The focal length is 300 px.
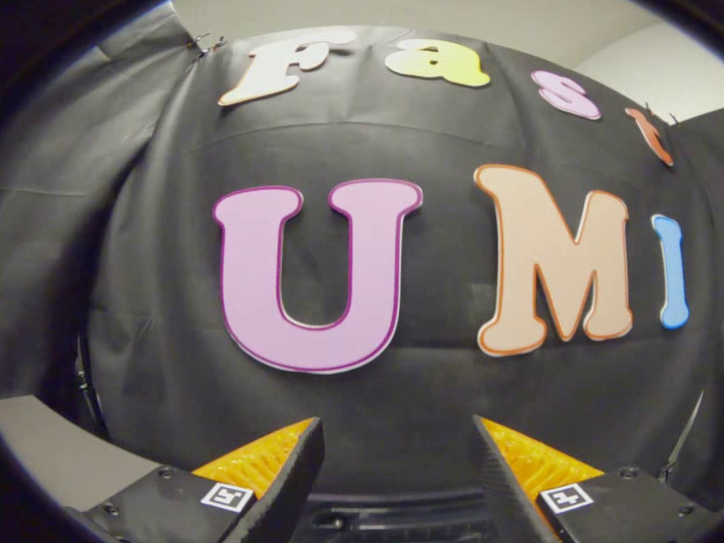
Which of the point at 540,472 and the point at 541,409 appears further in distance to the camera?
the point at 541,409

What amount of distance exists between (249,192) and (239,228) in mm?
67

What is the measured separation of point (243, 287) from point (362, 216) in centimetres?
20.3

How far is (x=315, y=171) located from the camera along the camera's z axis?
16.90 inches

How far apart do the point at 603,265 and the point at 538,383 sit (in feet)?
0.796

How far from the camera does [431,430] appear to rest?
1.164 ft

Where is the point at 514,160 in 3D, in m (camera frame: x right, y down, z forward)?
(0.240, -0.219, 0.418)

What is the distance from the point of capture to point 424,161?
420mm

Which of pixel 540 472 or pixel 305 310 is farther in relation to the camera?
pixel 305 310

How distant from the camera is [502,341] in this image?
1.175ft

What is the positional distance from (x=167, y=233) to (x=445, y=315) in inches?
19.03

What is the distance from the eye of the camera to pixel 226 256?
42.0 centimetres

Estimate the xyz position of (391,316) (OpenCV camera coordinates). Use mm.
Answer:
(37, 66, 380)

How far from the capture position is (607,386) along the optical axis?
1.123 feet

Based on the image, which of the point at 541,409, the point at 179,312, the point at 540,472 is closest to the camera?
the point at 540,472

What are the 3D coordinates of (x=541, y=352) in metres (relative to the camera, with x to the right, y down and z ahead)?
(0.255, 0.130, 0.358)

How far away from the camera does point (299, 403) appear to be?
1.243 feet

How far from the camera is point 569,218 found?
38.9cm

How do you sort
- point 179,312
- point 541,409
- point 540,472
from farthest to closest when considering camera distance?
point 179,312 → point 541,409 → point 540,472

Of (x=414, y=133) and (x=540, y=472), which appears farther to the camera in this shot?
(x=414, y=133)

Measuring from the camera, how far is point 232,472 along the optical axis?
2.89 inches

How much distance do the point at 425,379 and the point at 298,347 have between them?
17.7 centimetres

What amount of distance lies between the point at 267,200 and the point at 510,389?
476mm
